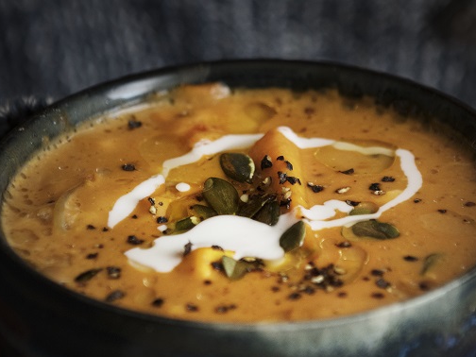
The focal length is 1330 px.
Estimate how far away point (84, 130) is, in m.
0.34
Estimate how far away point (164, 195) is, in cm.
31.9
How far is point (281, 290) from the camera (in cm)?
28.2
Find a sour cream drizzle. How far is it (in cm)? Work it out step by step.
Location: (249, 229)
Opposite edges: (110, 226), (419, 172)
Apparent size = √((419 - 110)² + (226 - 172)²) = 314 px
True size ≈ 7.1 cm
Distance = focal length · true size / apparent size = 1330 · 7.1 / 314 = 30.1 cm
